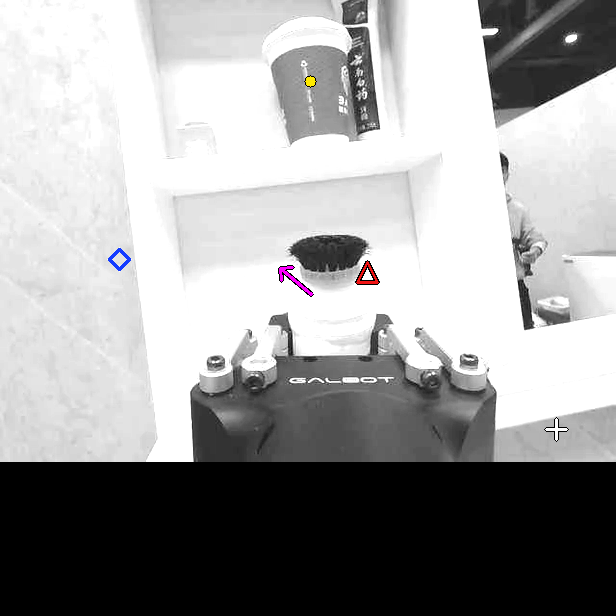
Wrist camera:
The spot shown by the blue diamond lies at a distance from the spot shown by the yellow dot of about 26.6 centimeters.
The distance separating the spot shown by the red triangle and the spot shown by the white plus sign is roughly 30.1 centimeters.
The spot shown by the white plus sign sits 44.8 centimeters from the camera.
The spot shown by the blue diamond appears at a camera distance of 39.8 centimeters.
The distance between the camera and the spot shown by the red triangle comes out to 42.3 centimeters.
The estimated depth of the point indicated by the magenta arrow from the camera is 41.1 centimeters.
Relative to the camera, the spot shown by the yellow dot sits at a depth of 34.2 centimeters.
